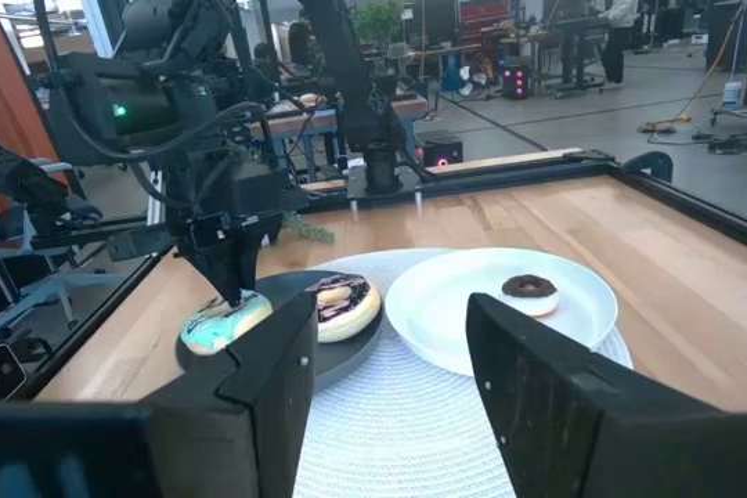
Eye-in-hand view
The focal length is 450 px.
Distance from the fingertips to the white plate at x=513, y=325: three centimetres.
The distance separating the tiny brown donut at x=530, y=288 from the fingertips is thirty-three centimetres.
